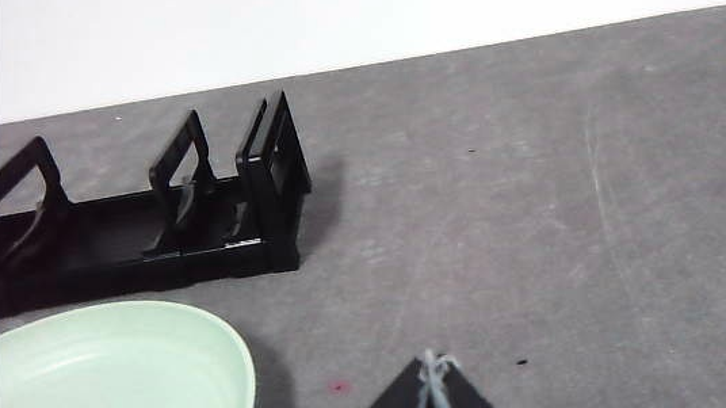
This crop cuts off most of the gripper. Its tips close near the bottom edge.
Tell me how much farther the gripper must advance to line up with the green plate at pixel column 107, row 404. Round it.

15 centimetres

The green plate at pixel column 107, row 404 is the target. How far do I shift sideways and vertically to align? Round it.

16 centimetres to the left, then 11 centimetres down

